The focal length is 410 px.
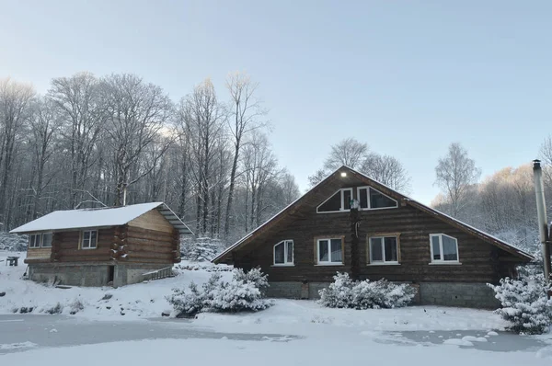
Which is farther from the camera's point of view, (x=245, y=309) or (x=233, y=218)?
(x=233, y=218)

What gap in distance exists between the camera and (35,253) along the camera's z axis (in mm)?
28953

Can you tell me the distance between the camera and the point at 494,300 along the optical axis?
1853 cm

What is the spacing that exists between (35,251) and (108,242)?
6.60 m

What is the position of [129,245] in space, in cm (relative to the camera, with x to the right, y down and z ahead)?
(-962, 413, 2669)

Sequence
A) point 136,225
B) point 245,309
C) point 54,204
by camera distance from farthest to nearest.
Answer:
point 54,204 → point 136,225 → point 245,309

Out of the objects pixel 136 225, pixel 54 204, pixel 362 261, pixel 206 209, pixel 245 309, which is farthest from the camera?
pixel 54 204

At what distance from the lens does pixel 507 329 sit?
45.7 feet

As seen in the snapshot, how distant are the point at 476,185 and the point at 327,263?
155ft

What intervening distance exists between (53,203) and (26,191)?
12.1ft

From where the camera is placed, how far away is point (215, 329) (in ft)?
47.7

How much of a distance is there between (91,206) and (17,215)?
1012 centimetres

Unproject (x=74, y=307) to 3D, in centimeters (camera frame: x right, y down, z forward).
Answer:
(-1091, 677, 2209)

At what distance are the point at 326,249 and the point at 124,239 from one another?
13.1 m

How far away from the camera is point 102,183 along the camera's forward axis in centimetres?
5356

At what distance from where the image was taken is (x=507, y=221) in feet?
184

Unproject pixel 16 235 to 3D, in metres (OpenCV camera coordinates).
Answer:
(-26.54, 5.40, 41.56)

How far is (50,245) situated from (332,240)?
65.1ft

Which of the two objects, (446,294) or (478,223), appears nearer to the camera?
(446,294)

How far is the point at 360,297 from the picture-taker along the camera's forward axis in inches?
725

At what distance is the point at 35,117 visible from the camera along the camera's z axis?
45812 millimetres

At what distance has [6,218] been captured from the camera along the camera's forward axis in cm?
4806

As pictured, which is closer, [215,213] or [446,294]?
[446,294]
